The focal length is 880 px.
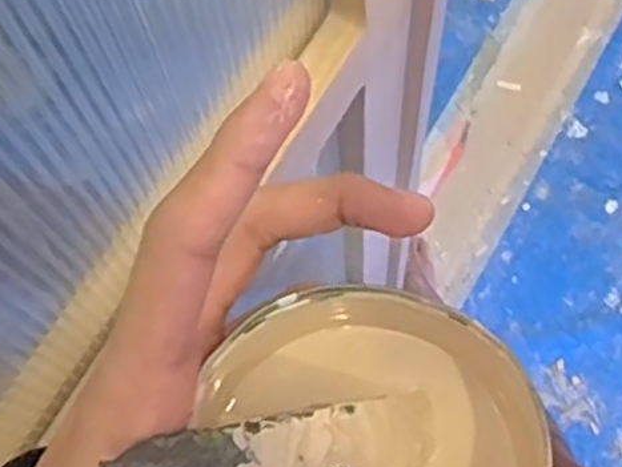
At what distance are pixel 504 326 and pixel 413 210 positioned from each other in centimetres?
105.6

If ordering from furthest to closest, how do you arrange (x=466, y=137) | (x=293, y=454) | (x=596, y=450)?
(x=466, y=137)
(x=596, y=450)
(x=293, y=454)

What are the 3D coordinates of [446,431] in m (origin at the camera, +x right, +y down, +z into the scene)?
(0.037, 0.054, 0.237)

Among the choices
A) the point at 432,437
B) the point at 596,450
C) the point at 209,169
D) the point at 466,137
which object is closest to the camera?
the point at 209,169

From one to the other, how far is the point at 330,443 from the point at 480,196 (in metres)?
1.117

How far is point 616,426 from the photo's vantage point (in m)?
1.181

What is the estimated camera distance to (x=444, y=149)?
1331mm

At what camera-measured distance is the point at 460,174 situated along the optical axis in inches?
51.83

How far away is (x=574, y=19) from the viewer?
1.400 meters

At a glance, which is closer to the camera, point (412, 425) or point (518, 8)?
point (412, 425)

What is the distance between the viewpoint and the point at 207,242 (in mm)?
193

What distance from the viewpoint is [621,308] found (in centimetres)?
123.3

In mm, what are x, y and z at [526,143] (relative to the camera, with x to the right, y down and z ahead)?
(328, -138, 1324)

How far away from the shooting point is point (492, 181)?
1.310 metres

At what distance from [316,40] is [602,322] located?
3.038ft

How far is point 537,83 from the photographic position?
135.3cm

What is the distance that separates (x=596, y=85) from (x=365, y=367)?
122.7cm

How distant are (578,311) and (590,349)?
0.055 metres

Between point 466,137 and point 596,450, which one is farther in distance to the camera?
point 466,137

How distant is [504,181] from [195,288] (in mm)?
1162

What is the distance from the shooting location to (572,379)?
1.206 metres

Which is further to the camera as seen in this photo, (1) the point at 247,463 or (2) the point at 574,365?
(2) the point at 574,365

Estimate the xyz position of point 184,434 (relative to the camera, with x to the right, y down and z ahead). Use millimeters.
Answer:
(-29, 46, 201)
